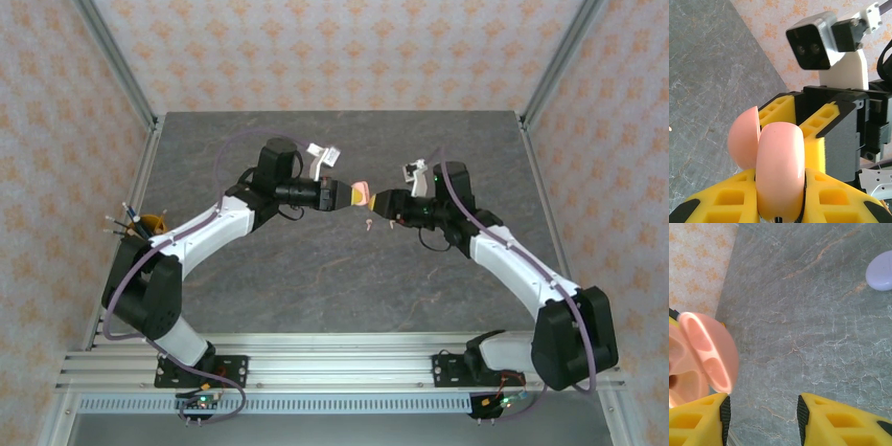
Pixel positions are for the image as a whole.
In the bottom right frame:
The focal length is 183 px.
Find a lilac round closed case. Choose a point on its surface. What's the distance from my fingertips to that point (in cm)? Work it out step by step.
Where the fingertips would meet: at (763, 401), depth: about 9.3 cm
Lilac round closed case: at (888, 269), depth: about 21.7 cm
Ahead = object depth - fingertip depth = 21.7 - 9.3 = 12.4 cm
Right of the fingertips: about 15.0 cm
Down from the fingertips: about -11.0 cm
Distance = sqrt(ahead^2 + right^2 + down^2) = sqrt(12.4^2 + 15.0^2 + (-11.0)^2) = 22.4 cm
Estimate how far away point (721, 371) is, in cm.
9.0
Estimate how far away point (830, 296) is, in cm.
30.0
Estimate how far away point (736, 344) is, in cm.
52.1
